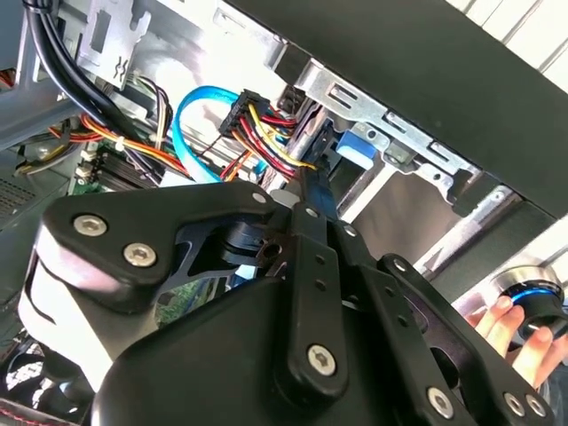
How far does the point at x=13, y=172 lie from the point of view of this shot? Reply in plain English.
0.325 m or so.
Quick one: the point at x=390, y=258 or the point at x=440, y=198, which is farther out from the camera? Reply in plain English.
Farther: the point at x=440, y=198
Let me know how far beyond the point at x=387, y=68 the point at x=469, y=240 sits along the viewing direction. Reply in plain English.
0.037 m farther.
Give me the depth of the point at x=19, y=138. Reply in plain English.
Close to 0.214 m.
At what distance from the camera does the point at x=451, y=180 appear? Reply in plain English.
0.154 m, roughly.
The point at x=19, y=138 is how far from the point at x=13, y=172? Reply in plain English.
About 0.143 m.
